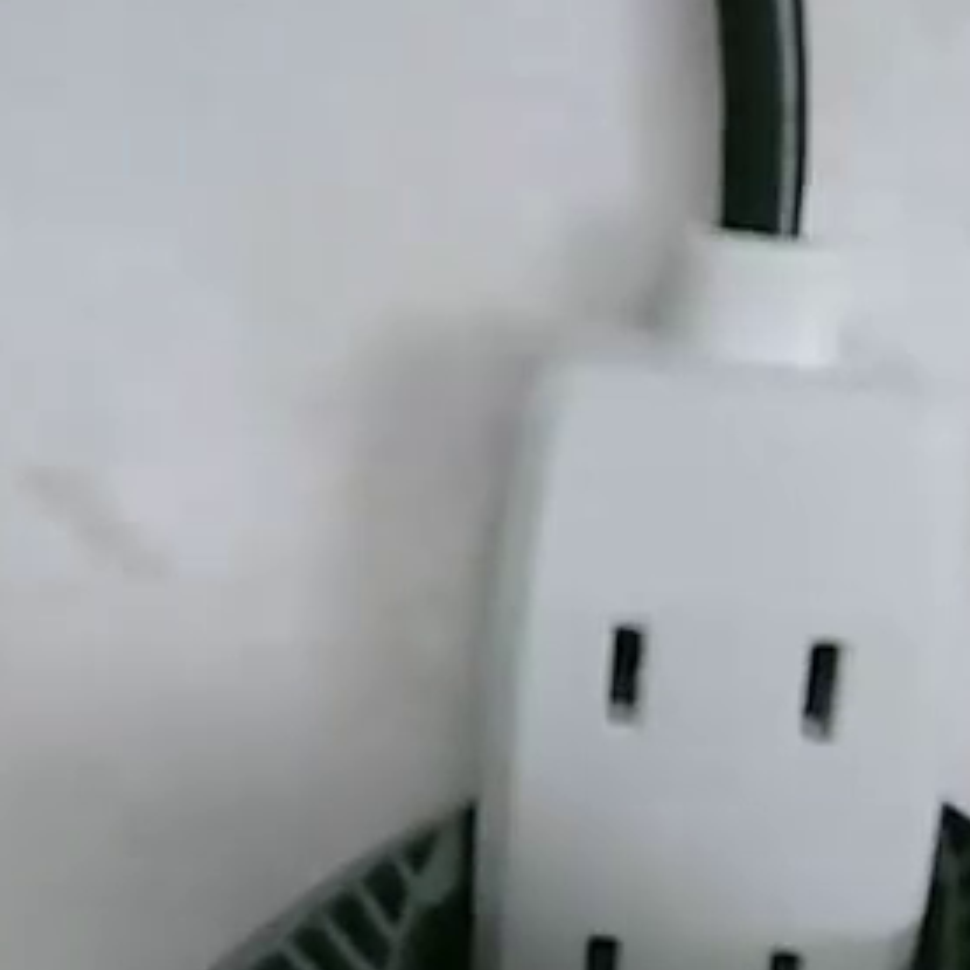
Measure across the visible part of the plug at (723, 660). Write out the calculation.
True size ≈ 2.9 cm
Edges: (490, 640), (943, 679)
Size in pixels = √((943 - 490)² + (679 - 640)²) = 455 px
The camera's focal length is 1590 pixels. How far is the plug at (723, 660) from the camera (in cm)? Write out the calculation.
Distance = focal length × true size / size in pixels = 1590 × 2.9 / 455 = 10.1 cm
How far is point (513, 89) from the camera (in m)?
0.090
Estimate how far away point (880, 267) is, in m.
0.095
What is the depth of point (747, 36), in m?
0.089
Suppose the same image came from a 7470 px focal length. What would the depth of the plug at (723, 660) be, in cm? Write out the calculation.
Distance = focal length × true size / size in pixels = 7470 × 2.9 / 455 = 47.6 cm
